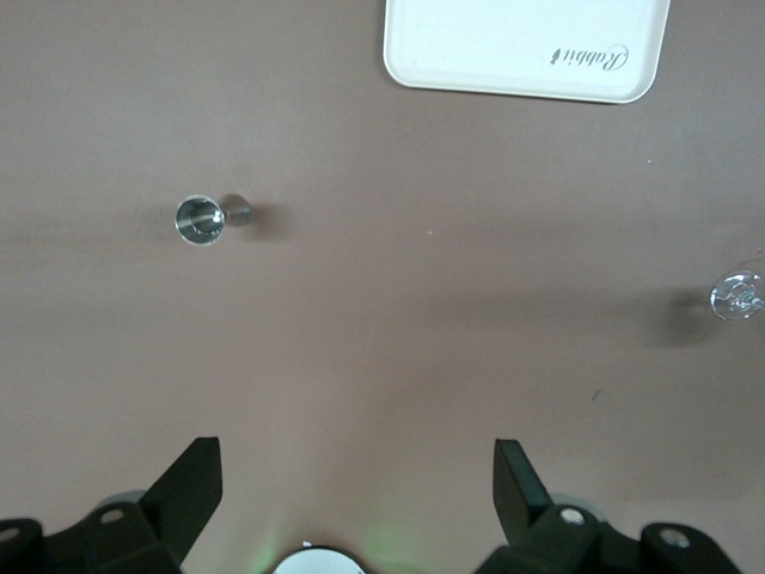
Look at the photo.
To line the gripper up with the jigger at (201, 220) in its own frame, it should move 6.8 inches left and 4.2 inches up.
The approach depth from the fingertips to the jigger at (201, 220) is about 12.0 inches.
